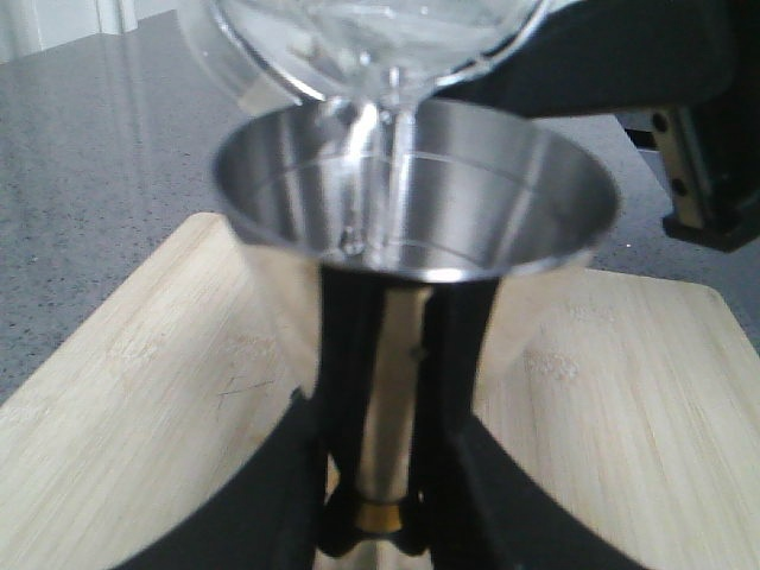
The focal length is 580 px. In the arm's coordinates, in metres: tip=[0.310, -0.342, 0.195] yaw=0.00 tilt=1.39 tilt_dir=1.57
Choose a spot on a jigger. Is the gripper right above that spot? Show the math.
Jigger: pixel (500, 208)
Spot straight below the gripper: (378, 427)
Offset right in the image ≈ 0.014 m
Offset up in the image ≈ -0.010 m, ignoring height (the point only appears above the landing spot because of the viewpoint)
Image right, in the arm's axes = (cos(yaw), sin(yaw)) = (cos(0.00), sin(0.00)) = (1.000, 0.000)
Image up, in the arm's axes = (-sin(yaw), cos(yaw)) = (0.000, 1.000)
Move = offset right × image right + offset up × image up = 0.014 × (1.000, 0.000) + (-0.010) × (0.000, 1.000) = (0.014, -0.010) m
New position = tip + move = (0.310, -0.342) + (0.014, -0.010) = (0.324, -0.352) m
Length of the move = √(0.014² + (-0.010)²) = 0.017 m
Lined up (within 0.02 m)? 0.017 < 0.02, so yes
